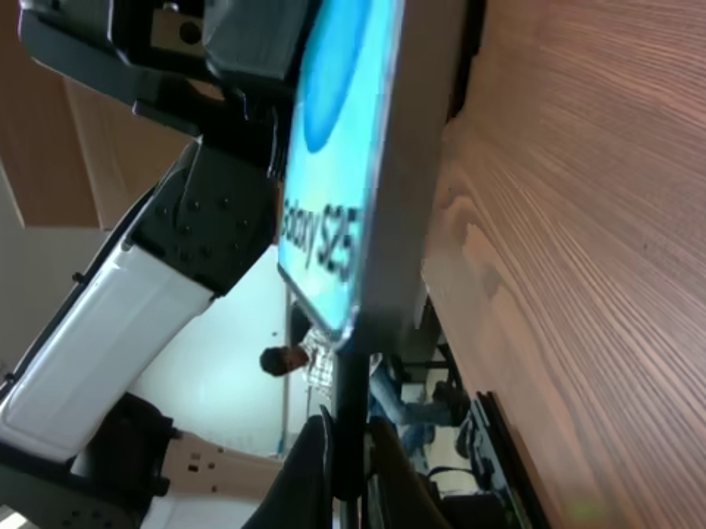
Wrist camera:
Does the camera see the surface at (x=640, y=203) at a greater distance than the surface at (x=325, y=228)? -> Yes.
What depth would a depth sensor at the camera report for the surface at (x=516, y=75)? Measure in m. No need to be exact. -> 0.52
Out of the surface at (x=281, y=441) and the surface at (x=684, y=429), which one is the farther away? -> surface at (x=281, y=441)
